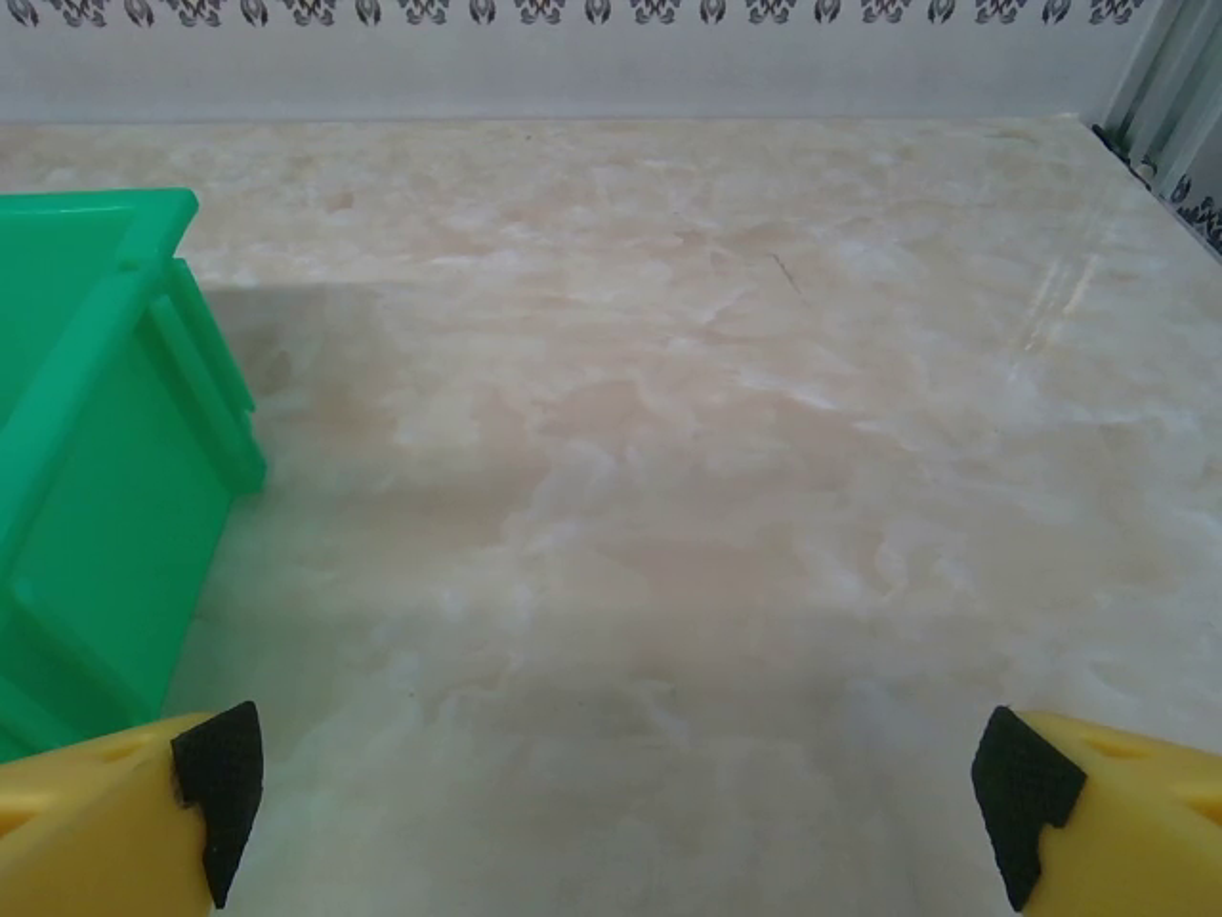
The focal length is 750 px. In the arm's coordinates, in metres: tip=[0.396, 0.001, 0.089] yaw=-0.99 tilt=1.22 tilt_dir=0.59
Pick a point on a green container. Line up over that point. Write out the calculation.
Green container: at (96, 442)
Where the gripper would land: (621, 914)
Error right in the image ≈ -0.103 m
Error up in the image ≈ 0.066 m
Image right, in the arm's axes = (cos(yaw), sin(yaw)) = (cos(-0.99), sin(-0.99)) = (0.549, -0.836)
Image up, in the arm's axes = (-sin(yaw), cos(yaw)) = (0.836, 0.549)
Move = error right × image right + error up × image up = -0.103 × (0.549, -0.836) + 0.066 × (0.836, 0.549) = (-0.001, 0.122) m
New position = tip + move = (0.396, 0.001) + (-0.001, 0.122) = (0.395, 0.123) m
Distance to move = √((-0.001)² + 0.122²) = 0.122 m
Lined up already (within 0.02 m)? 0.122 ≥ 0.02, so no
